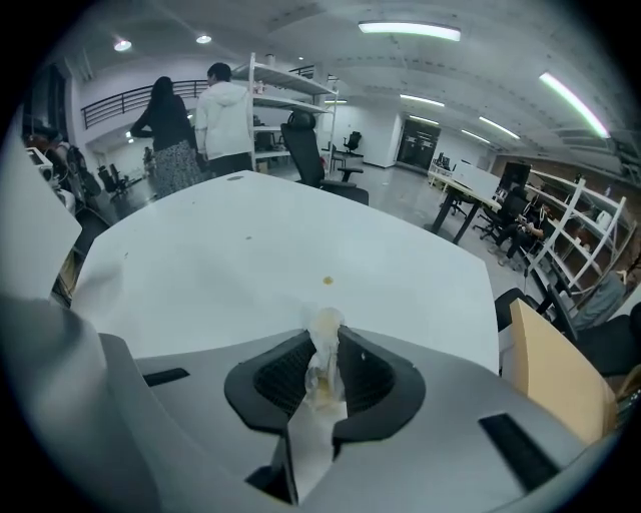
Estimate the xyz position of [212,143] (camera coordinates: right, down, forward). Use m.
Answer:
(-1.069, -1.042, 1.027)

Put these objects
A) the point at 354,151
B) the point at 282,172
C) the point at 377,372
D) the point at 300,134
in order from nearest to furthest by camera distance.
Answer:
the point at 377,372 → the point at 300,134 → the point at 282,172 → the point at 354,151

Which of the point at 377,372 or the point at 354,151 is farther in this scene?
the point at 354,151

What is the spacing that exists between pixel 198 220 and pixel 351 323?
12.35 inches

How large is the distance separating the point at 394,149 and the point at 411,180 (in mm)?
2474

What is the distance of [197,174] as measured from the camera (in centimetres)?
109.0

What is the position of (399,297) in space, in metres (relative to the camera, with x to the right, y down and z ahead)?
(0.079, 0.046, 0.154)

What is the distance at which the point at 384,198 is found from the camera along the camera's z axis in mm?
2733

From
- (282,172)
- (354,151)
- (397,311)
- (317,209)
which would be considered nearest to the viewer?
(397,311)

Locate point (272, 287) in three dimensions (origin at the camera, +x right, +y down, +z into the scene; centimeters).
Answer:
(-5.6, 3.3, 15.1)

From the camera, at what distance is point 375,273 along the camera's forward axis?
0.587 feet

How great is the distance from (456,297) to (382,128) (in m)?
7.108

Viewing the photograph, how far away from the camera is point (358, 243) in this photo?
219 millimetres

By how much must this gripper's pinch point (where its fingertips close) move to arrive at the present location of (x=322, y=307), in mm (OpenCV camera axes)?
(2, -4, 33)

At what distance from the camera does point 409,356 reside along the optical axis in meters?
0.116

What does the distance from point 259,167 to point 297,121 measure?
1230 millimetres

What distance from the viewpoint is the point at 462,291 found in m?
0.165

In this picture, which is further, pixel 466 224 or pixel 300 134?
pixel 466 224

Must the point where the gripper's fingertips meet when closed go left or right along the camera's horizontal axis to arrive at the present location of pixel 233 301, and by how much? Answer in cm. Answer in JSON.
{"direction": "left", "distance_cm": 8.5}

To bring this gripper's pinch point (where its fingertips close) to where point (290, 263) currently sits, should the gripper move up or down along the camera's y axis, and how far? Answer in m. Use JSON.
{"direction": "up", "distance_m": 0.043}

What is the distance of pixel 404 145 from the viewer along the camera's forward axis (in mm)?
5577

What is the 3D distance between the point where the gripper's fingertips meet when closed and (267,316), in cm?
5.1

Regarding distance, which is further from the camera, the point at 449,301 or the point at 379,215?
the point at 379,215

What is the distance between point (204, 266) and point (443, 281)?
313 millimetres

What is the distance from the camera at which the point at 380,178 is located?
4.056 metres

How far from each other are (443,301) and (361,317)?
0.109 m

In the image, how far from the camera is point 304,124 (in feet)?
3.032
